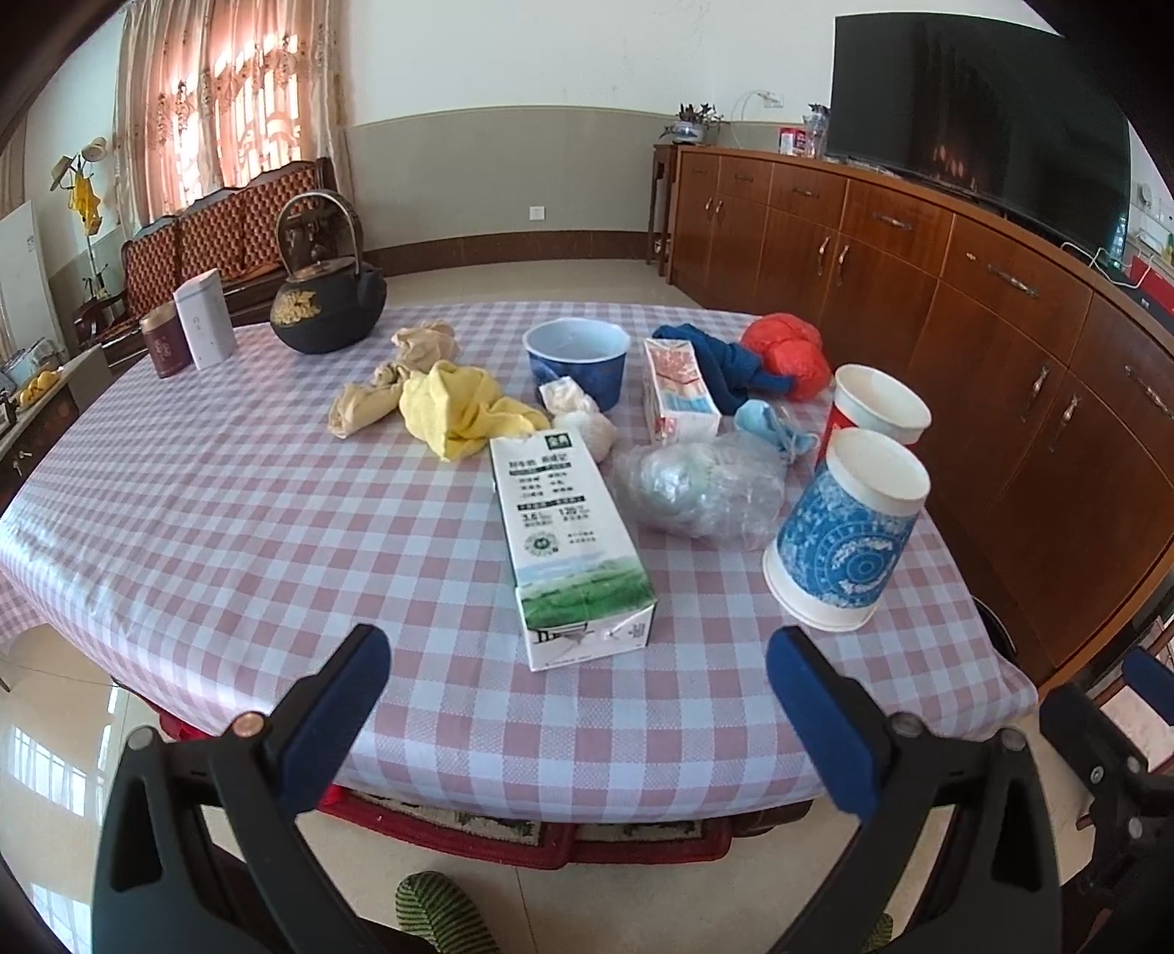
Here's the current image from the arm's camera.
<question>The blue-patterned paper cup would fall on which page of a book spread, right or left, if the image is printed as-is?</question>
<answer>right</answer>
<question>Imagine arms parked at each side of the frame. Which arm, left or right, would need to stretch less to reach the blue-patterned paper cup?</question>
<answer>right</answer>
